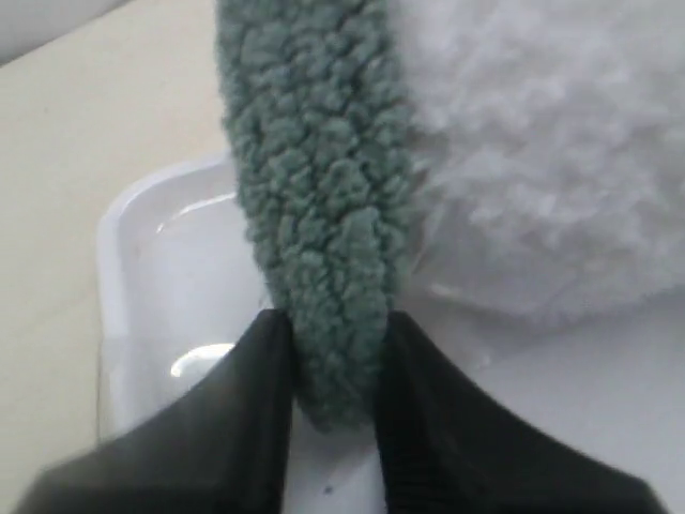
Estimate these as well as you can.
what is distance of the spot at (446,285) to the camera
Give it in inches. 5 inches, roughly.
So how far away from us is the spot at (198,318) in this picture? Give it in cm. That's 16 centimetres.
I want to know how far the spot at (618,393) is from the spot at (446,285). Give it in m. Straight line: 0.06 metres.
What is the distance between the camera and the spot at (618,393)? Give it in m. I'd say 0.13 metres.
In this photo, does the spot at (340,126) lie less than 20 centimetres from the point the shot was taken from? yep
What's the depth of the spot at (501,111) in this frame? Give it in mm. Estimated at 96 millimetres.
